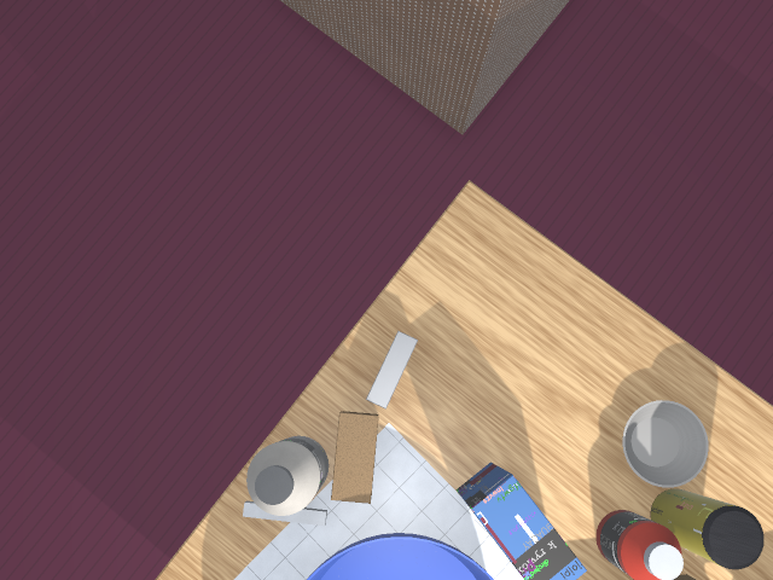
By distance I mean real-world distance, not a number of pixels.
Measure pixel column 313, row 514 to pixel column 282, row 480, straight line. About 17.4 cm.
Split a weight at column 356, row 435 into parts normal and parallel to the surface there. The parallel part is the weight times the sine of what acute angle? About 0 deg.
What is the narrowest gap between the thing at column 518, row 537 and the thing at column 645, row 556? About 4.5 cm.
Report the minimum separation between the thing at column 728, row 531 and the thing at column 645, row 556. About 0.4 cm.
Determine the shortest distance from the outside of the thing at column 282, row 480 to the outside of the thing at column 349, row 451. About 0.9 cm.
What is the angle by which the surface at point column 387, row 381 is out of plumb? About 90 deg.
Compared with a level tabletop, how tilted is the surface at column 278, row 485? About 0 deg.
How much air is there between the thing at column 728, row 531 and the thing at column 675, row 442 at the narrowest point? About 0.6 cm.
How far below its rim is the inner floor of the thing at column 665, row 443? About 2.8 cm.
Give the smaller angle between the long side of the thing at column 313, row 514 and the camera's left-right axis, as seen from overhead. About 6 deg.
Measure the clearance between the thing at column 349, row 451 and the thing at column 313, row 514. About 2.0 cm.
